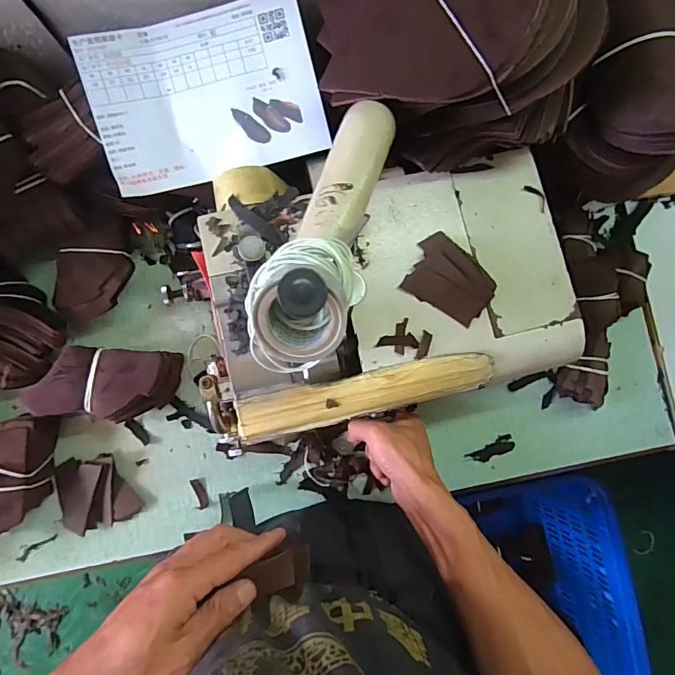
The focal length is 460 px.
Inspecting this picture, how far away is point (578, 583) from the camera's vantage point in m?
1.237

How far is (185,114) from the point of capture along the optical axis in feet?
1.384

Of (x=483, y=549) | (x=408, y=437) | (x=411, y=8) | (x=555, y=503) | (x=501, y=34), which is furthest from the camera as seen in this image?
(x=555, y=503)

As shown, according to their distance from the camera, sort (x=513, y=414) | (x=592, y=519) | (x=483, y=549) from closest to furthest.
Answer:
(x=483, y=549)
(x=513, y=414)
(x=592, y=519)

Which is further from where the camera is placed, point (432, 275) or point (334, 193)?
point (432, 275)

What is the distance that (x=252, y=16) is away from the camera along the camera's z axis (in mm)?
403

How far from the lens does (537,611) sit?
15.09 inches

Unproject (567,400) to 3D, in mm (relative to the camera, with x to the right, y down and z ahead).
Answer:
(291, 77, 600)

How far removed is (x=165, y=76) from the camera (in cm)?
41.3

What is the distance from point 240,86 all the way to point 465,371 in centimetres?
34.5

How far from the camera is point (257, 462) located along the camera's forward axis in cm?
55.7

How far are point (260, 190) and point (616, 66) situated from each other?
358 mm

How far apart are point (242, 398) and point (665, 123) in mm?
450

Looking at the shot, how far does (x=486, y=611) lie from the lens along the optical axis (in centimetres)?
39.1

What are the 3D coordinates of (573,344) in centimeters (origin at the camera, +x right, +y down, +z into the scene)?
(23.0, 0.5, 45.7)

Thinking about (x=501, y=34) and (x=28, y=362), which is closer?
(x=501, y=34)

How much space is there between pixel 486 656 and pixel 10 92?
0.655 metres

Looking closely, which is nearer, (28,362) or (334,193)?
(334,193)

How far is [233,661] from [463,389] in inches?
11.30

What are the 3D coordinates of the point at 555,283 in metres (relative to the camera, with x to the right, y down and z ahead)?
(0.214, -0.055, 0.454)

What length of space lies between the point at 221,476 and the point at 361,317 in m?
0.268

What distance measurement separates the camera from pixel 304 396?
424 millimetres

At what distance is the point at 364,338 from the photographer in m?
0.428
